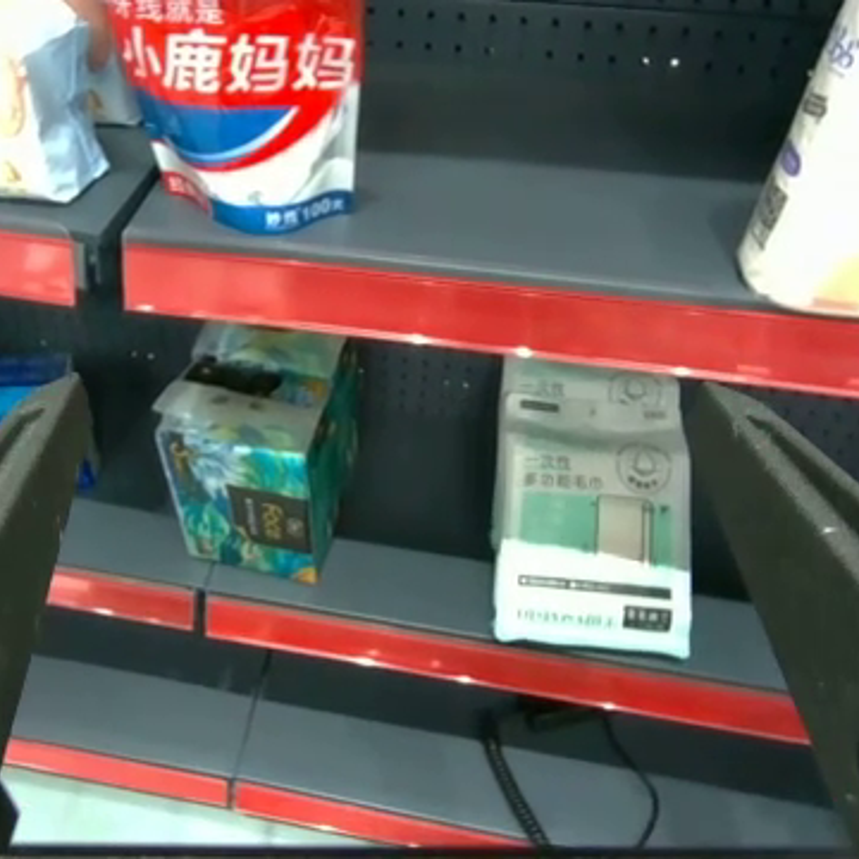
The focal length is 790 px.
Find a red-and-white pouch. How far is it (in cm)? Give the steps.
Position in the image: (242, 108)
Edges: (141, 116), (359, 116)
Size in the image = 359 - 141 = 218 px
True size: about 12.7 cm
Depth = focal length * true size / size in the image = 790 * 12.7 / 218 = 46.0 cm
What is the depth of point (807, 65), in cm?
58.3
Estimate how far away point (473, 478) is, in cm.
83.9
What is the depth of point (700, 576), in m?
0.790
